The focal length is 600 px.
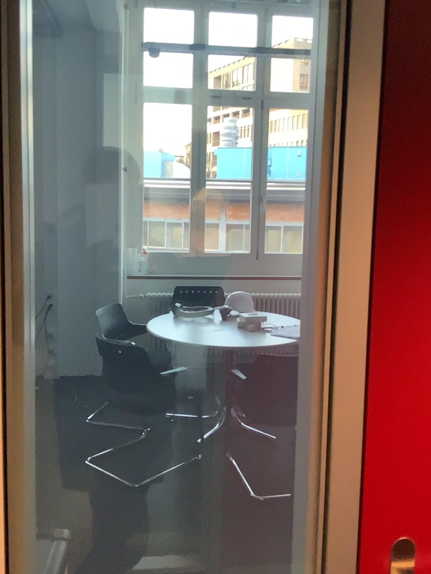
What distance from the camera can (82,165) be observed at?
2245mm

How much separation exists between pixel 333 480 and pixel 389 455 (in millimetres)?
97

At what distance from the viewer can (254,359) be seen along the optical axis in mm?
3266

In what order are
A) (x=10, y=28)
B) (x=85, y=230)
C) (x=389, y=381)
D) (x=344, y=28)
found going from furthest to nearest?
(x=85, y=230), (x=389, y=381), (x=344, y=28), (x=10, y=28)

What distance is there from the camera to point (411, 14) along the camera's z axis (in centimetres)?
84

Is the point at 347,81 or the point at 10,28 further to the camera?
the point at 347,81

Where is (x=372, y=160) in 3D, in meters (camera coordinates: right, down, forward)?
(0.23, -0.19, 0.86)

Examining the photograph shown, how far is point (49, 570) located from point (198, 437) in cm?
154

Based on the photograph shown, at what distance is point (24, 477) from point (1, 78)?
560 mm

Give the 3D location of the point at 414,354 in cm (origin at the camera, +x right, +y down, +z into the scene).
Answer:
(31, 10, 92)

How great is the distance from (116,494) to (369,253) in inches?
111

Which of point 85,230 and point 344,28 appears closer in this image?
point 344,28

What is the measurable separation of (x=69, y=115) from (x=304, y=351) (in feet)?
5.47

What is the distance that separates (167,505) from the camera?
325 cm

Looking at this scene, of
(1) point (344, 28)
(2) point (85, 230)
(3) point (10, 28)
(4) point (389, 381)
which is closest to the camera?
(3) point (10, 28)

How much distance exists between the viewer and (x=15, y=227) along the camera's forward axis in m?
0.83

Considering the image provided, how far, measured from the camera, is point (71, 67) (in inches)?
87.9

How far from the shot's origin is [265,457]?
12.3ft

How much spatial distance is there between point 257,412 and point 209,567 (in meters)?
1.02

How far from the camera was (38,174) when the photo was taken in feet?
7.18

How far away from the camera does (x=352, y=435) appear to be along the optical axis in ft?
3.03

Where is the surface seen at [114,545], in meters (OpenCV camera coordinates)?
(-0.48, 1.21, 2.87)

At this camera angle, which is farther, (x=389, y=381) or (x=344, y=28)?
(x=389, y=381)
